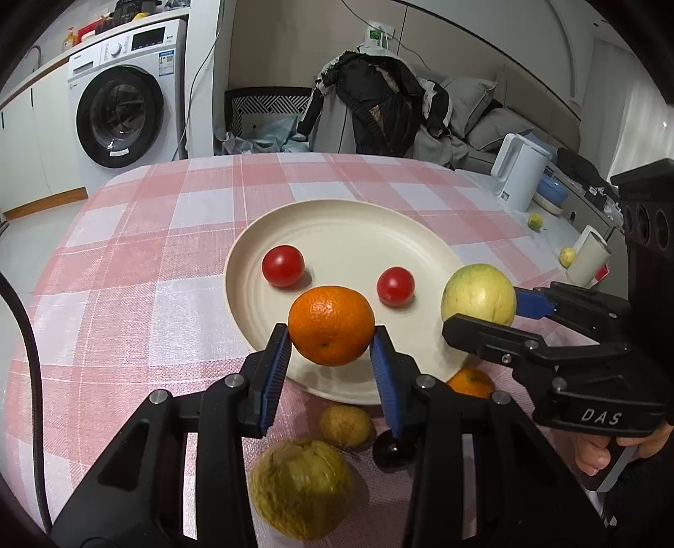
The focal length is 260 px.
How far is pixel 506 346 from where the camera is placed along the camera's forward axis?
0.302ft

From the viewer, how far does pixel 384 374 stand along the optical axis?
3.39 inches

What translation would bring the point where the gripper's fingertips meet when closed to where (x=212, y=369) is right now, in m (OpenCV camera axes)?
(-0.073, 0.031, 0.010)

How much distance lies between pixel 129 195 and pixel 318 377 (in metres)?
0.330

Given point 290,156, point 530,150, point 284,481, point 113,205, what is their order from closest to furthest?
point 284,481, point 113,205, point 290,156, point 530,150

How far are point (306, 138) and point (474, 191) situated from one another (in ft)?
3.929

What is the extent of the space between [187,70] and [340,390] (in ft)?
3.804

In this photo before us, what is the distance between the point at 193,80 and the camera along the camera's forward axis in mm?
737

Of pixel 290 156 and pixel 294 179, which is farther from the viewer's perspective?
pixel 290 156

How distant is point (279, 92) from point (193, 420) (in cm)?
163.2

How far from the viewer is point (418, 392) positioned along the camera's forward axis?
0.071 metres

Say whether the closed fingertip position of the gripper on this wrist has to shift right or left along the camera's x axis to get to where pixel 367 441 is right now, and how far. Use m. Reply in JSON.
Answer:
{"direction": "right", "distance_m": 0.022}

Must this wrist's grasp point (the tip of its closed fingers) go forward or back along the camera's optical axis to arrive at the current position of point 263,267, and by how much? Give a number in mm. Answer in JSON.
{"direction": "forward", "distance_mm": 52}

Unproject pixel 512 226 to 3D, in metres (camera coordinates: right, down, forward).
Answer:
(0.303, -0.062, 0.351)

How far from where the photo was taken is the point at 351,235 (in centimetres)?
24.6

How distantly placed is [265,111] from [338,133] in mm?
729

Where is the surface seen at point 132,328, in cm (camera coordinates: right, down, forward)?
(-14.5, 4.7, 14.5)

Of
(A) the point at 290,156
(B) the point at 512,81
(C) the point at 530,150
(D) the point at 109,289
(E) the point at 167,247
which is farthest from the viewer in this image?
(B) the point at 512,81

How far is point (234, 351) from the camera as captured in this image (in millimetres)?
154

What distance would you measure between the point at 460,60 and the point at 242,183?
190.1 centimetres

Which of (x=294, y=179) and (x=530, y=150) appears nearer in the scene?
(x=294, y=179)

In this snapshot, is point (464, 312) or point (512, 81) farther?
point (512, 81)

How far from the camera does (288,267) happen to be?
7.07 inches

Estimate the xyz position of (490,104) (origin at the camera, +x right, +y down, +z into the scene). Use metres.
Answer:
(0.932, -0.925, 1.079)

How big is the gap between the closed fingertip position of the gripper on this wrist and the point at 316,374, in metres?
0.034

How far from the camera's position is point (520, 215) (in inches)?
24.61

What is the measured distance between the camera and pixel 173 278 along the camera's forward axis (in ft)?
0.610
